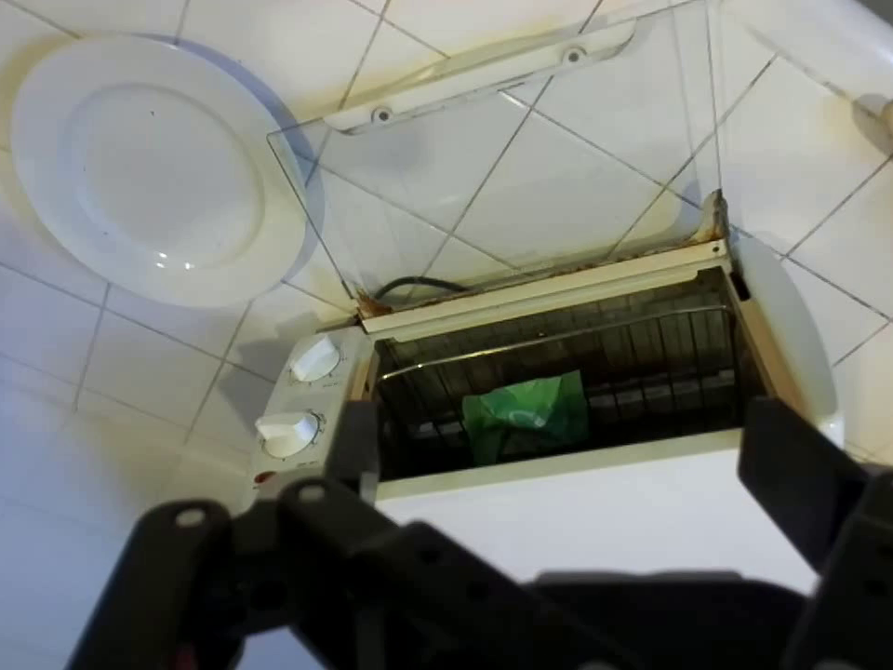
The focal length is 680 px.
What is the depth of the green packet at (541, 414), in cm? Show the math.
Actual span ≈ 9.3 cm
Endpoints: (466, 432), (587, 404)
Span in pixels = √((587 − 466)² + (432 − 404)²) = 124 px
Depth = focal length × actual span / span in pixels = 680 × 9.3 / 124 = 51.0 cm
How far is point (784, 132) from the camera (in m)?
0.451
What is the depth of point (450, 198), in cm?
50.0
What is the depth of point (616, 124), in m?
0.456
